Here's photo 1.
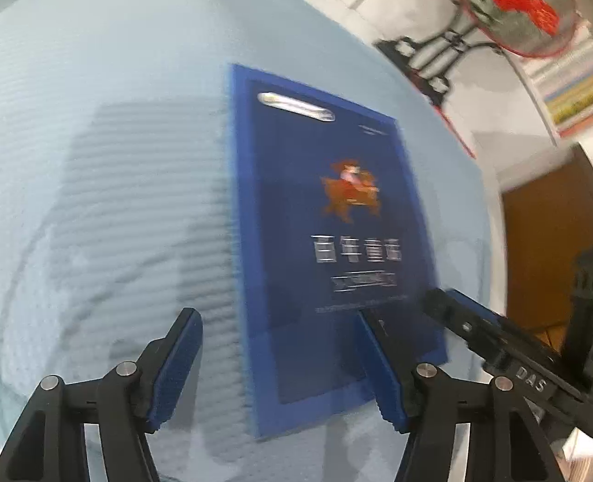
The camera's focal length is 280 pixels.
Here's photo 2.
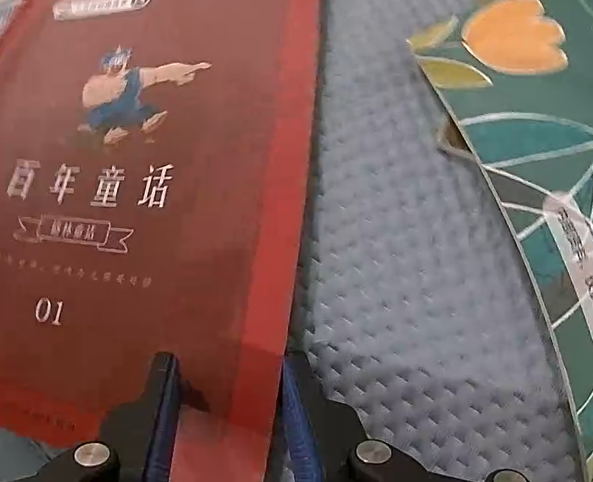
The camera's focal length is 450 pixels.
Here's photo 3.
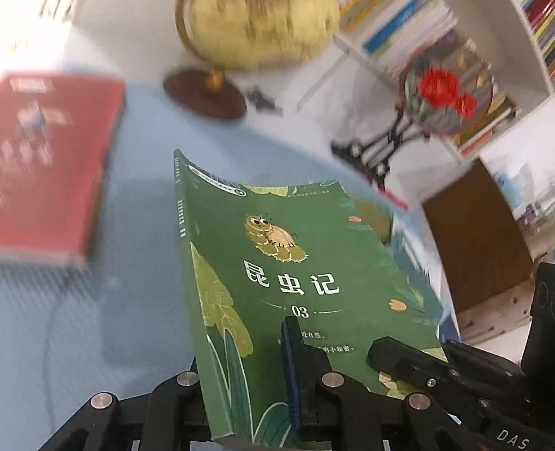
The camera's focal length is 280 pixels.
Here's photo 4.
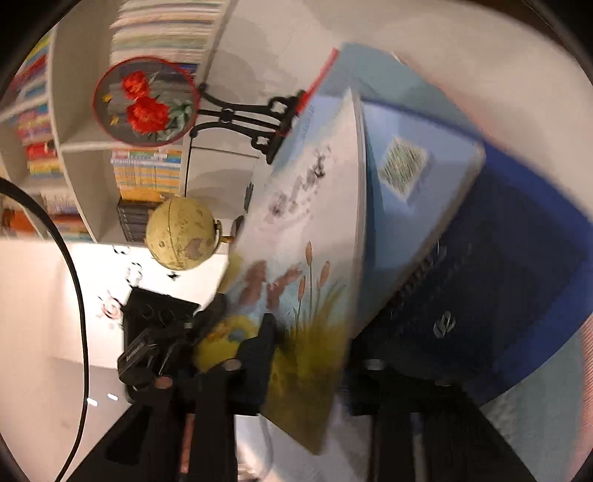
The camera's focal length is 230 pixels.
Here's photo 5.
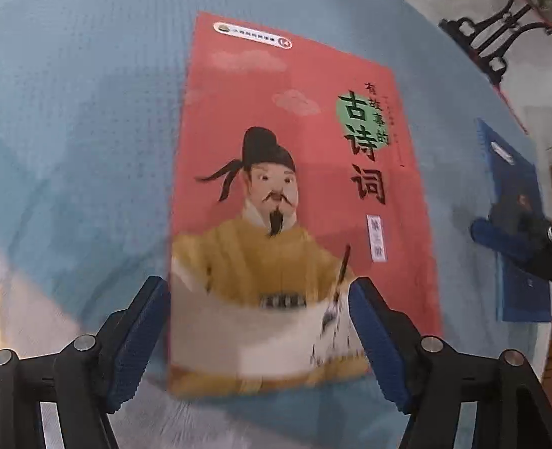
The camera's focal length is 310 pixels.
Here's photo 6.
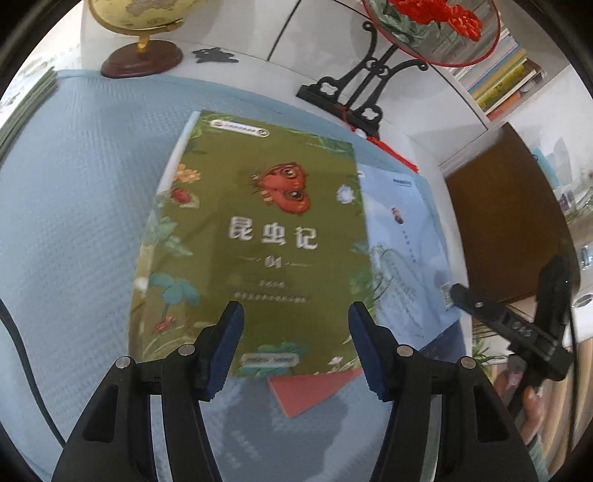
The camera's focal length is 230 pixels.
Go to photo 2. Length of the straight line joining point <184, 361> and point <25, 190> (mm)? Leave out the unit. 94
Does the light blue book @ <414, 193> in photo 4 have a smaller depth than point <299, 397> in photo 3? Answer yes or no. no
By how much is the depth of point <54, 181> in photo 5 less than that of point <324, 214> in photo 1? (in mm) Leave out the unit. 60
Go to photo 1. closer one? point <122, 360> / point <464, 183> point <122, 360>
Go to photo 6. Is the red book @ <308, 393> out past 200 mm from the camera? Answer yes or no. no
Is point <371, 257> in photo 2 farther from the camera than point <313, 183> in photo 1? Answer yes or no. no
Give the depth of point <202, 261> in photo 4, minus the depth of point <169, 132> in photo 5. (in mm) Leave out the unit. 406
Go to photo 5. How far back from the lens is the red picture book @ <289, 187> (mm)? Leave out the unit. 161
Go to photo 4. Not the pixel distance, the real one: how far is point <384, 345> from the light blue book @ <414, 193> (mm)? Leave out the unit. 89
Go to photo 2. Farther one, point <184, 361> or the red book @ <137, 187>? red book @ <137, 187>
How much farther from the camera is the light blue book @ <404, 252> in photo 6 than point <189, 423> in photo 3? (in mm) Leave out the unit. 163
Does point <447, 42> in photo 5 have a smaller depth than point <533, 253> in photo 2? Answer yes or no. no
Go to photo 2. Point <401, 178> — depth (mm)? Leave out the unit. 119
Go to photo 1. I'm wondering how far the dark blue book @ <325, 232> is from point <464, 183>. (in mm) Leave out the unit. 274
